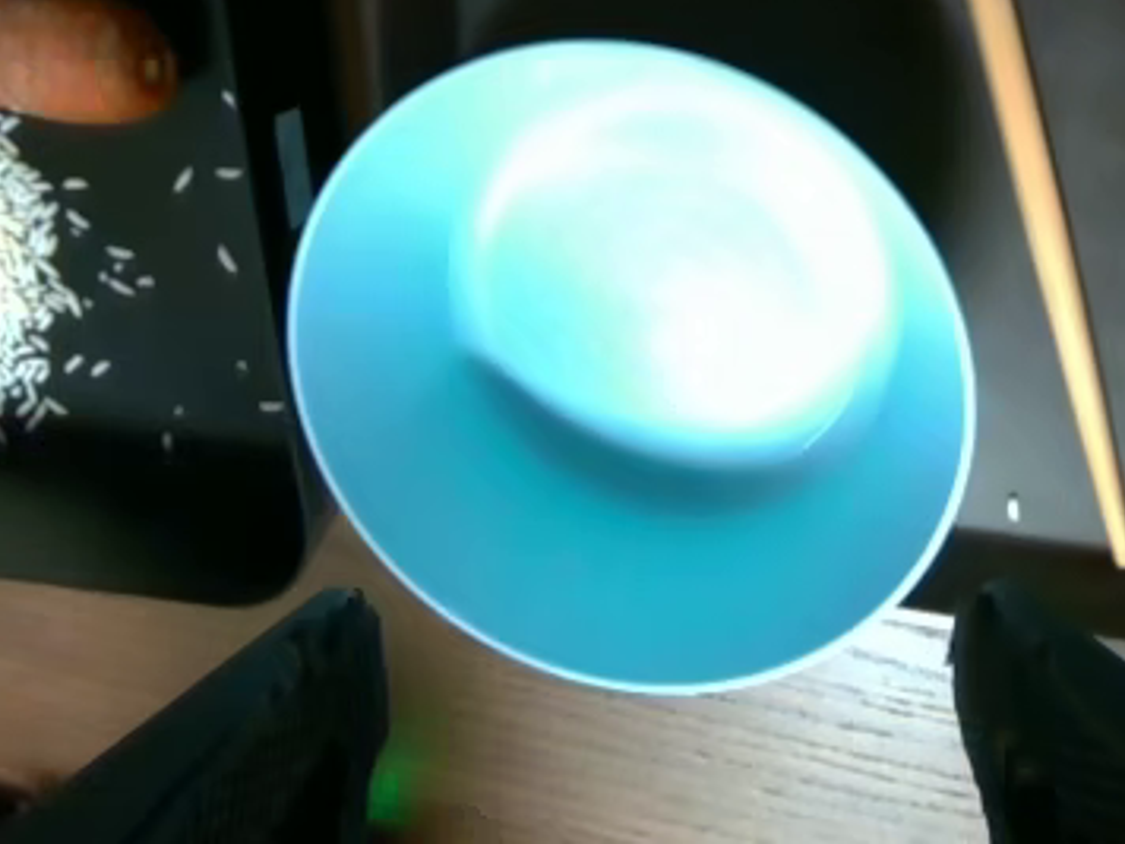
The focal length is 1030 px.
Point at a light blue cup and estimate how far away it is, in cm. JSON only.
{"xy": [633, 371], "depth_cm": 22.0}
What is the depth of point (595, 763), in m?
0.265
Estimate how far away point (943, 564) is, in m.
0.218
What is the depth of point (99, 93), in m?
0.200
